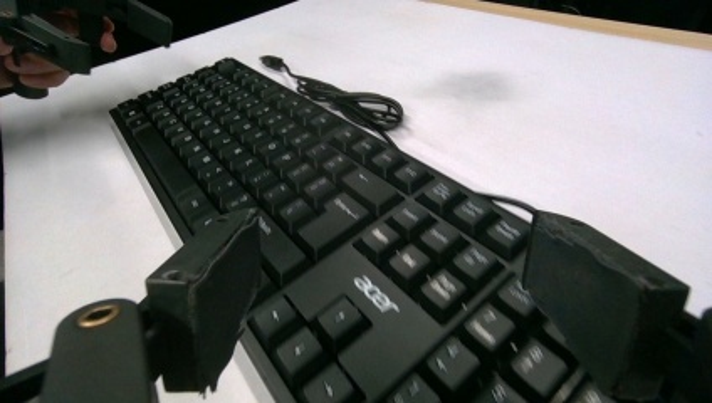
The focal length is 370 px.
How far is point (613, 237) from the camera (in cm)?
16.9
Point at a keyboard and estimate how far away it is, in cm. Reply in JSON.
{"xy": [397, 318], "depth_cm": 14.2}
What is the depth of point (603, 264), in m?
0.068
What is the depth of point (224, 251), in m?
0.070
